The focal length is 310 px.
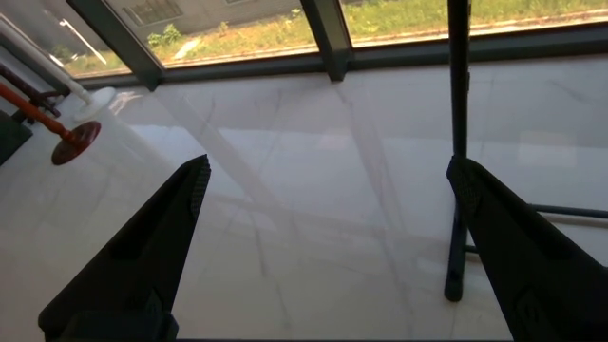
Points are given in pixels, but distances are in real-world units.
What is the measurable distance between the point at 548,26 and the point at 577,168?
427mm

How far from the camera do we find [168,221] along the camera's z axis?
0.168 metres

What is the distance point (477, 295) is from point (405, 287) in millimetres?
123

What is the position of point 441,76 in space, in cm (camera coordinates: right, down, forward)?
(40.6, -27.7, 90.3)

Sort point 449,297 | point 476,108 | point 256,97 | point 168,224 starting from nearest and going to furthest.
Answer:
point 168,224 → point 449,297 → point 476,108 → point 256,97

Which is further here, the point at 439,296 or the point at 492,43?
the point at 492,43

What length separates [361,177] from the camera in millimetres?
776

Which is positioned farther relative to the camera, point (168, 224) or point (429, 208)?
point (429, 208)

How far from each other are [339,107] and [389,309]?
0.591 meters

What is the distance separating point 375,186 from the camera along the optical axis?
2.449ft

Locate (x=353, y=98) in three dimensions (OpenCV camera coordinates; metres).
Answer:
(0.159, -0.226, 0.958)

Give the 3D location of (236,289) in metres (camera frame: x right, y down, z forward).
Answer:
(-0.153, 0.273, 0.712)

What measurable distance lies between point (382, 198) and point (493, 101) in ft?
1.304

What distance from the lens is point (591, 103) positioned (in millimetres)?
698

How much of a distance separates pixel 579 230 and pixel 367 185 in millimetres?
397

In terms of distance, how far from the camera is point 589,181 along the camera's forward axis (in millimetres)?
597

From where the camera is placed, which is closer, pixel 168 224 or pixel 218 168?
pixel 168 224

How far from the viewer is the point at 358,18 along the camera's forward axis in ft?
3.278

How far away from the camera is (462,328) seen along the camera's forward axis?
0.531 m

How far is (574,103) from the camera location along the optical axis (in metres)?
0.714

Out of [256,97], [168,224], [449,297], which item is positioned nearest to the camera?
[168,224]

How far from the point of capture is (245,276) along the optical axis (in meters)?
0.721

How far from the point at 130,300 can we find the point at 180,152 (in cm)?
104.9
